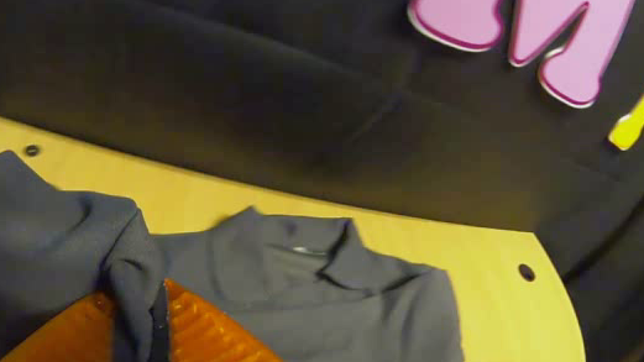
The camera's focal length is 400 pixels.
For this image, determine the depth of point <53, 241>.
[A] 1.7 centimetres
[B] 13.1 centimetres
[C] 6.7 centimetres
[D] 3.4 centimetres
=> B
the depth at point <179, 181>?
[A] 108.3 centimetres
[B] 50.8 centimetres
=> B
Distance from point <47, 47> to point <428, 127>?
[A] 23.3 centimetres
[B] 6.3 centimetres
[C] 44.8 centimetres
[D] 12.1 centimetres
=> C
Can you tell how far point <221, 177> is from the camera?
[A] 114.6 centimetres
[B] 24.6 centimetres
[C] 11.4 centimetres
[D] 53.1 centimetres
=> D
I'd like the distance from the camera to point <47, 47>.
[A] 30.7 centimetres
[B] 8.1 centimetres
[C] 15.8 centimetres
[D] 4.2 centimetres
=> A
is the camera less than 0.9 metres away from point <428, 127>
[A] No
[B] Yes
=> B
